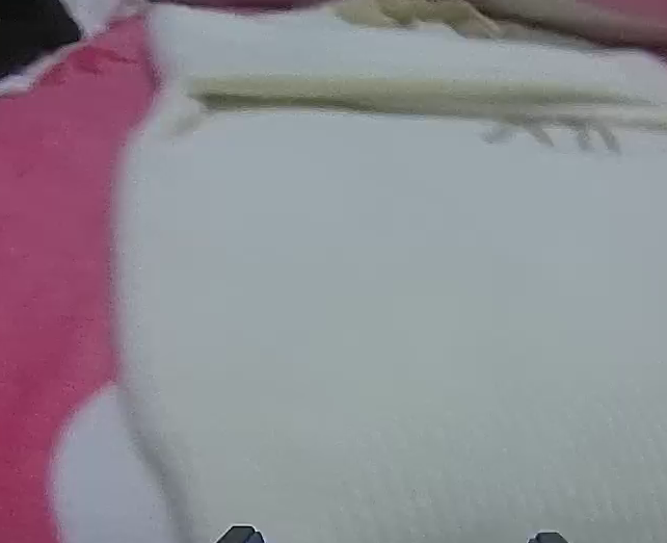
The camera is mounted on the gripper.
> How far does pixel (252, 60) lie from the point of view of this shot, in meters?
0.478 m.
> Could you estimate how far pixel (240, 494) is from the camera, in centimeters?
19.7 cm.
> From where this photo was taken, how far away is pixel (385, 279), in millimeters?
289 mm.
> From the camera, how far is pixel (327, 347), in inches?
9.9 in.
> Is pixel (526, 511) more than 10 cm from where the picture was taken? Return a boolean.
True
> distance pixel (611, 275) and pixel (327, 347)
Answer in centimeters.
13.3 cm.
